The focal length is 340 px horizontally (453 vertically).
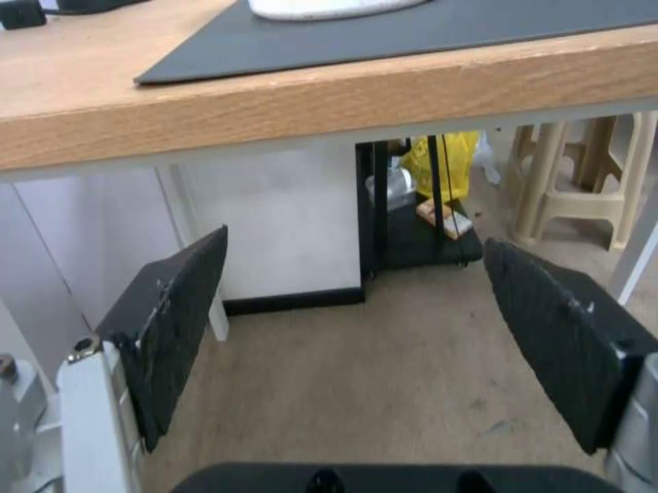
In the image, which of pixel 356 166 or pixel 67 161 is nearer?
pixel 67 161

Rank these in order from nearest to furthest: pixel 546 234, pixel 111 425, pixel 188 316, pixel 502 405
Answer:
pixel 111 425 < pixel 188 316 < pixel 502 405 < pixel 546 234

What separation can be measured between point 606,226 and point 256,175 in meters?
1.364

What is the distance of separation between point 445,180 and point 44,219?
1365mm

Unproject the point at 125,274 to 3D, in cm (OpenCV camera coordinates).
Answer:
(-65.6, 6.4, 107.7)

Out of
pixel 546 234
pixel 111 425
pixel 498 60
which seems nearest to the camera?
pixel 111 425

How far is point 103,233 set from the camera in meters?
1.010

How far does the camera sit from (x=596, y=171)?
53.76 inches

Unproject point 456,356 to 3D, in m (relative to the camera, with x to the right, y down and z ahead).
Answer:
(0.377, 0.238, 0.981)

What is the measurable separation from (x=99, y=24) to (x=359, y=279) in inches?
33.53

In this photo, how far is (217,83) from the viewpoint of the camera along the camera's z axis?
7.57 inches

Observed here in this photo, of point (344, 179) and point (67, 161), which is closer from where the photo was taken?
point (67, 161)

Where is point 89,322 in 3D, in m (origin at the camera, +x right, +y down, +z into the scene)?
(-0.852, 0.197, 1.181)

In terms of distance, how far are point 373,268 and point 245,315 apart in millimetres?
468

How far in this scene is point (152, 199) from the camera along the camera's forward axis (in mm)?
951

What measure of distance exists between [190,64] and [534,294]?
8.61 inches

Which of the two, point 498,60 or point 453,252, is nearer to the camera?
point 498,60

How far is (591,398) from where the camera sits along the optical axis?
8.0 cm

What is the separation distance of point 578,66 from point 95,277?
4.235 feet

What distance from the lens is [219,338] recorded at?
1.123 metres

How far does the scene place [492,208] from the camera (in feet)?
4.792

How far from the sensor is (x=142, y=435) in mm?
80

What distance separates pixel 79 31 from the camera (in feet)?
1.351
